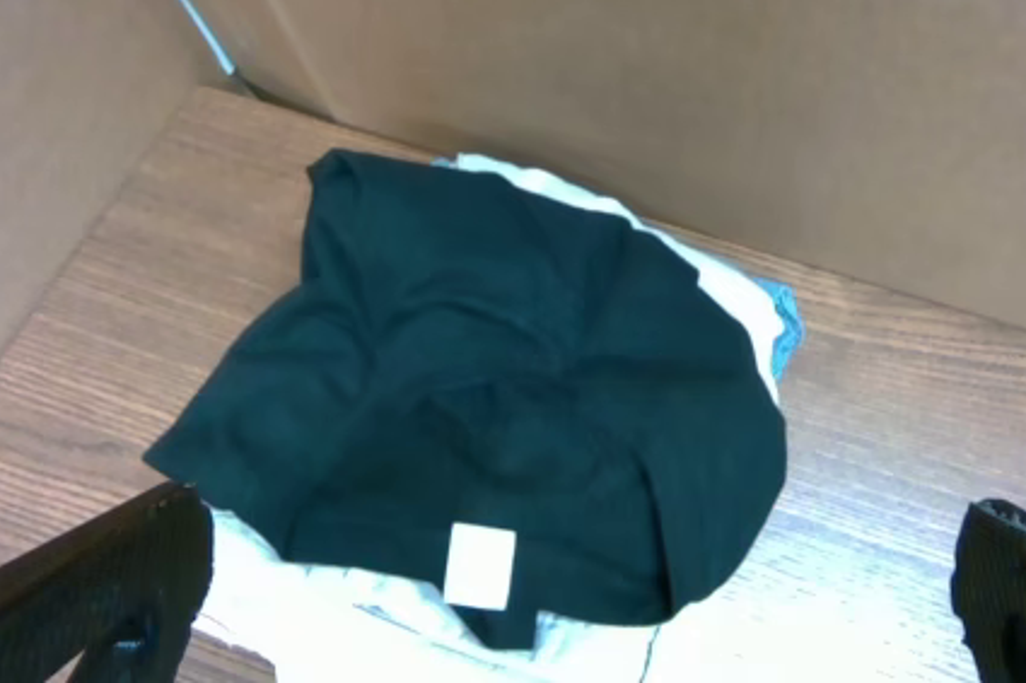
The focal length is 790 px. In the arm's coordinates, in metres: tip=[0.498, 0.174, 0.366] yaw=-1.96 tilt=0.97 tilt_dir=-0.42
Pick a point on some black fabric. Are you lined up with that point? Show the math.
Black fabric: pixel (496, 377)
Where the gripper would land if lowered straight down: (547, 645)
Error right in the image ≈ -0.030 m
Error up in the image ≈ 0.114 m
Image right, in the arm's axes = (cos(yaw), sin(yaw)) = (cos(-1.96), sin(-1.96)) = (-0.379, -0.925)
Image up, in the arm's axes = (-sin(yaw), cos(yaw)) = (0.925, -0.379)
Move = error right * image right + error up * image up = -0.030 * (-0.379, -0.925) + 0.114 * (0.925, -0.379) = (0.117, -0.015) m
New position = tip + move = (0.498, 0.174) + (0.117, -0.015) = (0.615, 0.159) m
Length of the move = sqrt(0.117^2 + (-0.015)^2) = 0.118 m
Lined up (within 0.02 m)? 0.118 >= 0.02, so no
